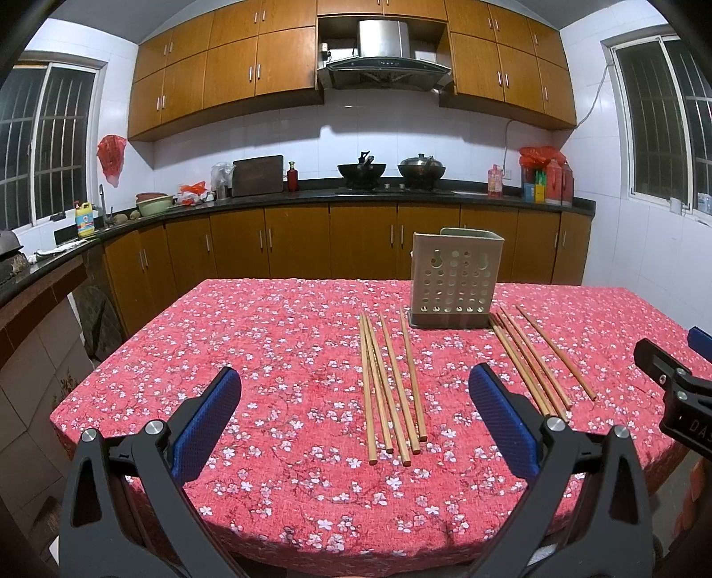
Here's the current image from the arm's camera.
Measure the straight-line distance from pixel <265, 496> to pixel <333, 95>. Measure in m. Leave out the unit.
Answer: 2.24
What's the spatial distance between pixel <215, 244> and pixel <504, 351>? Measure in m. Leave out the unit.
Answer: 1.66
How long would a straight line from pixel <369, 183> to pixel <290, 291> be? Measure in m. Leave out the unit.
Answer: 1.29
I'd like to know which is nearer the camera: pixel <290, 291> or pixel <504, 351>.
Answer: pixel <504, 351>
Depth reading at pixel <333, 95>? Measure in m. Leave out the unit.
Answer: 1.70
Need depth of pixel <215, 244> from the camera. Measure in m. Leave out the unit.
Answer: 1.54
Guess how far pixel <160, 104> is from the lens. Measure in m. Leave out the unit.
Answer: 1.32
